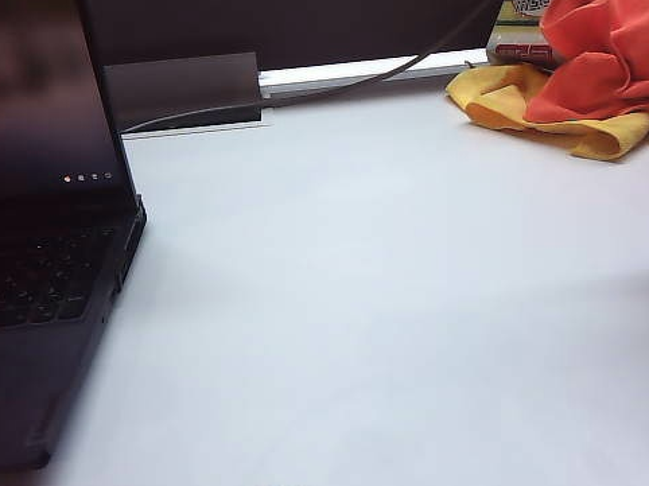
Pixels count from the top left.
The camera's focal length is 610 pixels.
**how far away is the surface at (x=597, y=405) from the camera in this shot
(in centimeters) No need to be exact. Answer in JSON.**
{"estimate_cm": 29}

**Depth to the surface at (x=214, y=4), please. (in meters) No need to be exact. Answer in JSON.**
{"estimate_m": 0.74}

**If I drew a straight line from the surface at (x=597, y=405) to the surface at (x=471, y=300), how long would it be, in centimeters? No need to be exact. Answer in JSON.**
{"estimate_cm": 10}

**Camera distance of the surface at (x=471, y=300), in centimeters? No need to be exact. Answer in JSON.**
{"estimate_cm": 37}

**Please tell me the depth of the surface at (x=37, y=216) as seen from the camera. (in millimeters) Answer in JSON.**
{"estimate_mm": 461}

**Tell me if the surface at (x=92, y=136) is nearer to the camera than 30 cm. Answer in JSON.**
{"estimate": false}

